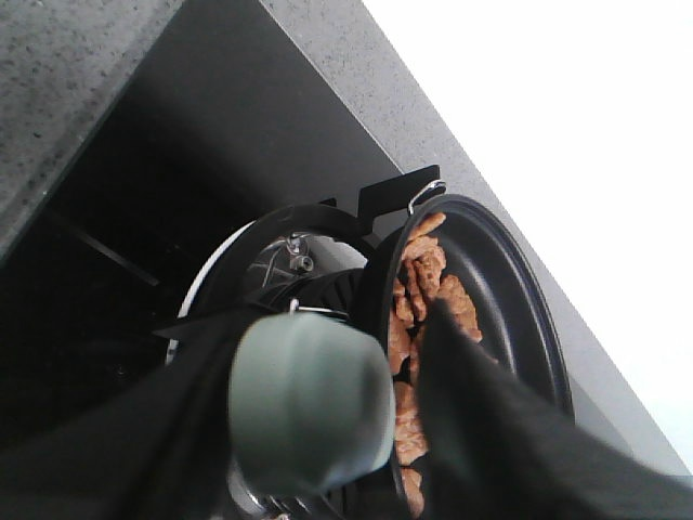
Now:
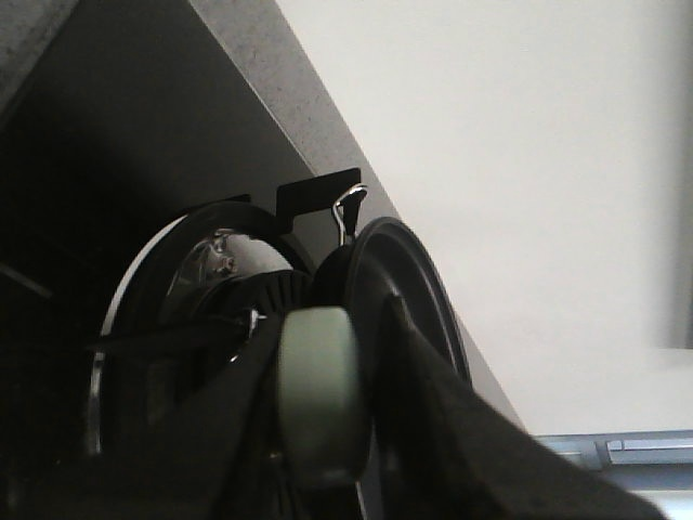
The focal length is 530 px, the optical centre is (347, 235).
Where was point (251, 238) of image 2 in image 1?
[334, 239]
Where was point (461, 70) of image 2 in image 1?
[569, 59]
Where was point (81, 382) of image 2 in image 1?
[157, 367]
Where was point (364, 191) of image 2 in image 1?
[442, 187]
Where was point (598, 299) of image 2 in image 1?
out of view
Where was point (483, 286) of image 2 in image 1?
[619, 298]
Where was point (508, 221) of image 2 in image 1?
[642, 223]
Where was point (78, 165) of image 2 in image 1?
[161, 172]
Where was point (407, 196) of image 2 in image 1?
[521, 199]
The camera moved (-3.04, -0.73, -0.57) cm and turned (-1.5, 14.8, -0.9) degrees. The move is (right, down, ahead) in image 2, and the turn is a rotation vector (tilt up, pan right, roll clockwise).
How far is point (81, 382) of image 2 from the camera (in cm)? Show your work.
Match in image 1: (157, 367)
Lens distortion: small
Corrected for the turn = (157, 367) rotated by (1.5, -14.8, 0.9) degrees = (-18, 365)
Parallax in x = -18 - 81 = -99 px
Pixels from centre = -18 - 347 = -365 px
Depth = (focal length * move right - pixels from centre * move ahead) / parallax = (530 * (-3.04) - (-365) * (-0.57)) / (-99) = (-1611.2 - 208.05) / (-99) = -1819.25 / (-99) = 18.4 cm
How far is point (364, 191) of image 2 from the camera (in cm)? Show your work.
Match in image 1: (442, 187)
Lens distortion: small
Corrected for the turn = (442, 187) rotated by (1.5, -14.8, 0.9) degrees = (305, 174)
Parallax in x = 305 - 364 = -59 px
Pixels from centre = 305 - 347 = -42 px
Depth = (focal length * move right - pixels from centre * move ahead) / parallax = (530 * (-3.04) - (-42) * (-0.57)) / (-59) = (-1611.2 - 23.94) / (-59) = -1635.14 / (-59) = 27.7 cm
